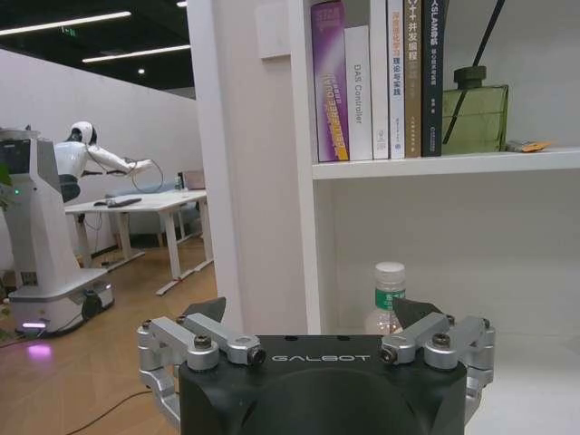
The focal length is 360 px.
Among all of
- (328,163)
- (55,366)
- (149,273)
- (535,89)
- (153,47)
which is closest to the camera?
(328,163)

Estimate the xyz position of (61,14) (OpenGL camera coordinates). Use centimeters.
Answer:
(-366.5, 331.3, -561.3)

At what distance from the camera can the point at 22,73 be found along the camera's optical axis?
3358 millimetres

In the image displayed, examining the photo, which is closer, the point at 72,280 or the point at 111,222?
the point at 72,280

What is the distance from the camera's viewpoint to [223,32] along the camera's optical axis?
0.670 meters

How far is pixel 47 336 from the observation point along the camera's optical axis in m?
2.305

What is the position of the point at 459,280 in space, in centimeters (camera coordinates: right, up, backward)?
(31.5, -10.9, -66.7)

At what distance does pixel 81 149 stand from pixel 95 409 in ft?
5.801

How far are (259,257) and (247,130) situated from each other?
0.855 feet

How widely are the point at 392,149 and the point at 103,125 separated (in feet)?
14.905

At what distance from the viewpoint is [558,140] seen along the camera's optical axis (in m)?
0.585

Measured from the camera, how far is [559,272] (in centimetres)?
62.9

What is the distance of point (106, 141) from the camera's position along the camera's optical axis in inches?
165.58

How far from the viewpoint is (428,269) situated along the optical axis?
2.215 feet

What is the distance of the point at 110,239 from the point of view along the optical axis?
4.218m

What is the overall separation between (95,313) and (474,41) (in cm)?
278.0

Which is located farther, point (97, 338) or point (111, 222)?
point (111, 222)

